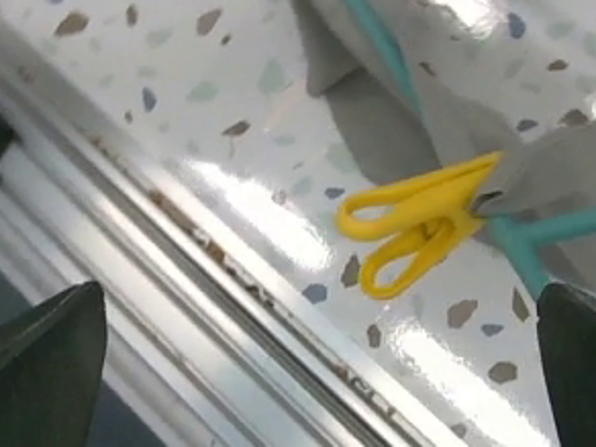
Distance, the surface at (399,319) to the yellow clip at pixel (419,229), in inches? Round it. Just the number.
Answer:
9
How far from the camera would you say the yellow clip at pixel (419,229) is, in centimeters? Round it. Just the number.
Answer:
23
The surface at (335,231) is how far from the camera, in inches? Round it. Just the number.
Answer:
19
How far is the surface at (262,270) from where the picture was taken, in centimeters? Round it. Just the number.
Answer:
49
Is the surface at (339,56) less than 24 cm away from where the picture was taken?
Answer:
nope
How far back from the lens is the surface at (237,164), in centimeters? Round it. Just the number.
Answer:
50
